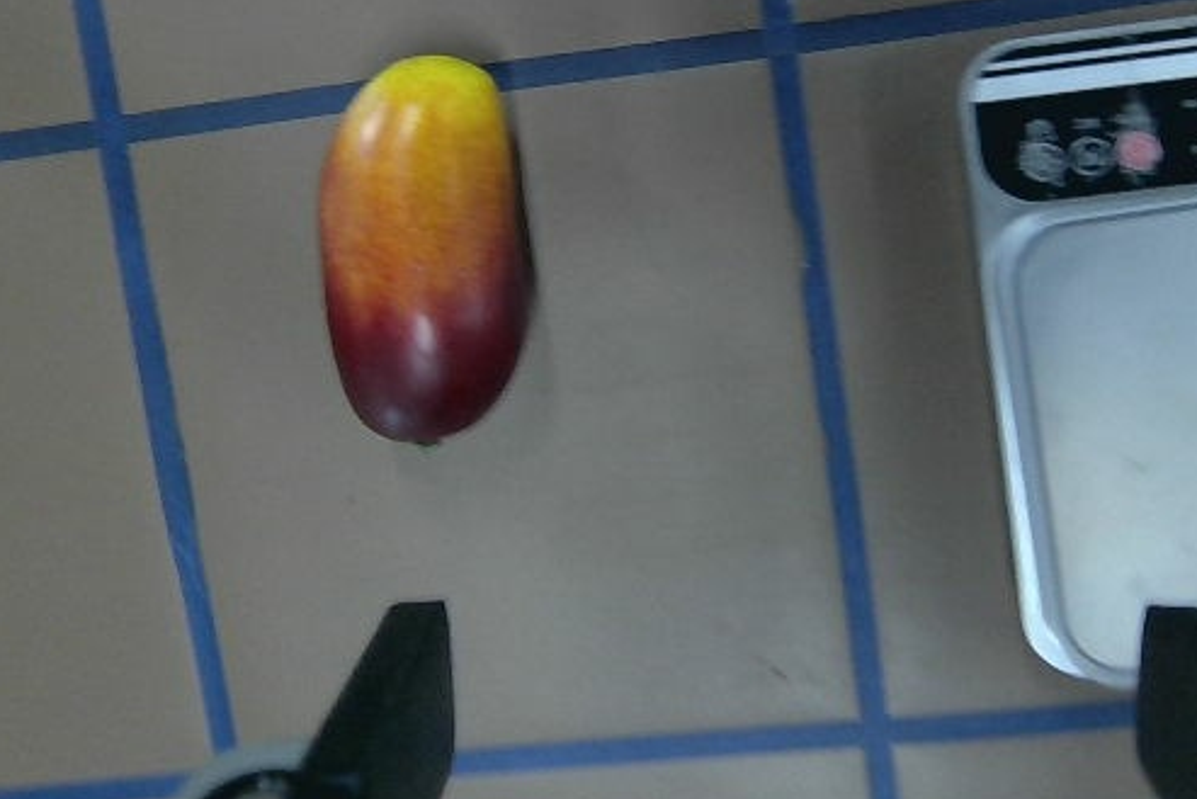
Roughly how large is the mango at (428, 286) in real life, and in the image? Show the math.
Physical size ≈ 11.6 cm
Edge pixels: (398, 62), (448, 434)
Size in pixels = √((448 − 398)² + (434 − 62)²) = 375 px
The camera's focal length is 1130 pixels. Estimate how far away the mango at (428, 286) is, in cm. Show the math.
Depth = focal length × physical size / size in pixels = 1130 × 11.6 / 375 = 35.0 cm
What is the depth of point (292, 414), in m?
0.390
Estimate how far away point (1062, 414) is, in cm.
34.3
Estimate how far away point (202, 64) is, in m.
0.382
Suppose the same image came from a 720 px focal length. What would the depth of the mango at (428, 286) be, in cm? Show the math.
Depth = focal length × physical size / size in pixels = 720 × 11.6 / 375 = 22.3 cm
